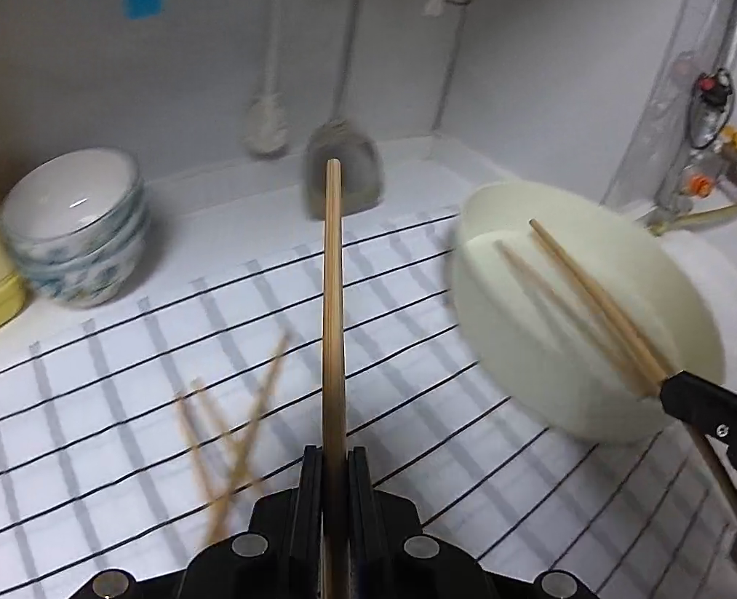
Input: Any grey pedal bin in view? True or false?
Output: False
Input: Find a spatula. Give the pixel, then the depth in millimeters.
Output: (362, 171), 452 millimeters
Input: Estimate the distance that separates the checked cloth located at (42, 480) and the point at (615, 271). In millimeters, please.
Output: 583
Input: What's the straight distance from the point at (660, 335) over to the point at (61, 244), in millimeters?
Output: 550
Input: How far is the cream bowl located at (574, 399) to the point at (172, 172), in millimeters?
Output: 411
